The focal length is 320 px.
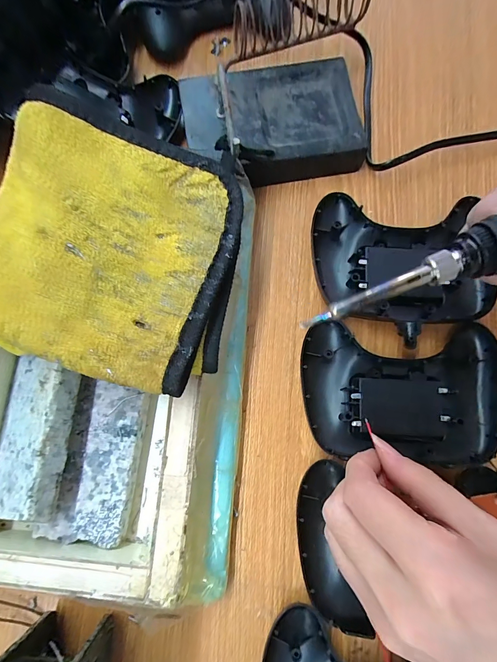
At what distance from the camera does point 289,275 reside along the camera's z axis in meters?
0.242

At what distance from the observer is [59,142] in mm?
187

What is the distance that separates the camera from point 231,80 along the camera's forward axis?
0.881 feet

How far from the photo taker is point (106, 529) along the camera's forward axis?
0.516 feet

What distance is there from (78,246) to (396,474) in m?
0.196

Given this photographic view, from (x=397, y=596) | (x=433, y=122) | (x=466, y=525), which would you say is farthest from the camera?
(x=433, y=122)

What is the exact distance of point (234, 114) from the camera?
0.260 meters

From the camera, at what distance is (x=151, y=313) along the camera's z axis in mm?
166

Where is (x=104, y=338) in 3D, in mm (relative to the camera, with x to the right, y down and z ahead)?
(-71, 5, 152)

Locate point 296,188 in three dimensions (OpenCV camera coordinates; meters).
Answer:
(0.036, -0.106, 0.268)

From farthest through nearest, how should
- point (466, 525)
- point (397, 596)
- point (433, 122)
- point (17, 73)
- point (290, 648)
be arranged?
1. point (433, 122)
2. point (17, 73)
3. point (290, 648)
4. point (466, 525)
5. point (397, 596)

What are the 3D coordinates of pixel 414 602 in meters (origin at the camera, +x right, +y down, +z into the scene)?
(0.057, 0.094, 0.100)

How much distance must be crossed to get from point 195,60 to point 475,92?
0.229 metres

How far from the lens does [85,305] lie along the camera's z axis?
0.159 meters

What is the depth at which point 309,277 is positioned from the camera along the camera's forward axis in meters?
0.242

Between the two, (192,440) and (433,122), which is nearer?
(192,440)

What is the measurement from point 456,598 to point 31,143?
0.911 feet

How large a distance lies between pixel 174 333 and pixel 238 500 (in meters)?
0.115

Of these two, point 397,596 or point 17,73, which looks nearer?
point 397,596

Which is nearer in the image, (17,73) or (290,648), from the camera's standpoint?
(290,648)

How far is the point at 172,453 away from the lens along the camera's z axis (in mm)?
160

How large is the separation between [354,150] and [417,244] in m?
0.082

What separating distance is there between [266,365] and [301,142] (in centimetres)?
16.6
